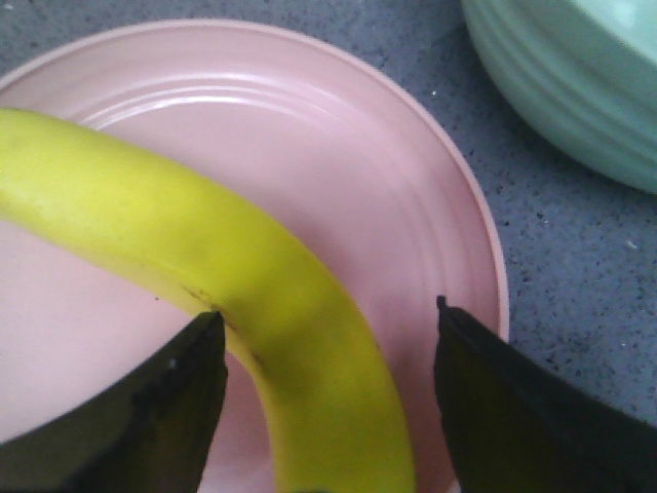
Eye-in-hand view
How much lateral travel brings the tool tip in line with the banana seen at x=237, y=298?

The sideways correction needed to align the end effector with the banana seen at x=237, y=298 is 2.3 centimeters to the left.

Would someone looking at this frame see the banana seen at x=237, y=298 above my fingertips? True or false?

True.

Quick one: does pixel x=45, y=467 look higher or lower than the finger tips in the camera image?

In the camera image, pixel x=45, y=467 appears lower than the finger tips.

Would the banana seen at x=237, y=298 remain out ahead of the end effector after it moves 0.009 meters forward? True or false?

true

